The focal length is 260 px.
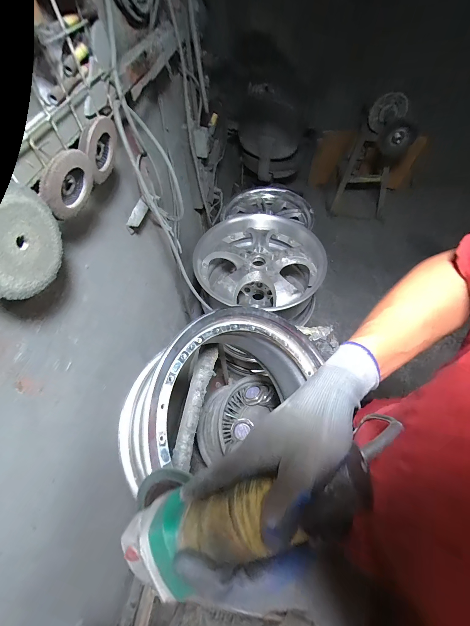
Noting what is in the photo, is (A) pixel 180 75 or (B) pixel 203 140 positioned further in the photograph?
(B) pixel 203 140

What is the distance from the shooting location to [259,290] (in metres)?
1.175

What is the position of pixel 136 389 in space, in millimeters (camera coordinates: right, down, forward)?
(-210, 165, 565)

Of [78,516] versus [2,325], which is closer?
[2,325]

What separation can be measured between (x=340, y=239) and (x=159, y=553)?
191.1 cm

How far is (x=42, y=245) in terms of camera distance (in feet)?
1.140

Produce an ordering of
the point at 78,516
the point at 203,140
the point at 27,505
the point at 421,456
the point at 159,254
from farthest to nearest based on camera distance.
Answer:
the point at 203,140, the point at 159,254, the point at 78,516, the point at 27,505, the point at 421,456

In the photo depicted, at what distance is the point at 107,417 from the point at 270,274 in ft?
2.229

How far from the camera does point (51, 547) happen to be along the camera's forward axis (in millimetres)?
506

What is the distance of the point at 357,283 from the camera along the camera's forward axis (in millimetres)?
1476

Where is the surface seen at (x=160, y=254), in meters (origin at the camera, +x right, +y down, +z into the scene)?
(-0.236, -0.186, 0.835)

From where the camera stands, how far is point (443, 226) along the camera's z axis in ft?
5.653

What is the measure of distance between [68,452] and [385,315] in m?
0.634

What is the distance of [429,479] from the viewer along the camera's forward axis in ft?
0.754

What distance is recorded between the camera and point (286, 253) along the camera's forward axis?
3.268 feet

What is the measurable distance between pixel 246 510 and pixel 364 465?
10.8cm

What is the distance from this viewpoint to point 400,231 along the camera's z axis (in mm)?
1817

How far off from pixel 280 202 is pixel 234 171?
576mm

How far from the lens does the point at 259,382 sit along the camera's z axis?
40.58 inches

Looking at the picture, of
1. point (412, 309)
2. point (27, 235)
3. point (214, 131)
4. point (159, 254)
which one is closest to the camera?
point (412, 309)

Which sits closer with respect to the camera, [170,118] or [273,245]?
[170,118]

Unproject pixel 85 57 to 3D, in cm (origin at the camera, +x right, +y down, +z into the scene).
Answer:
(-23.2, -39.7, 41.0)

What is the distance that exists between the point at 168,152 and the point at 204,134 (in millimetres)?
205
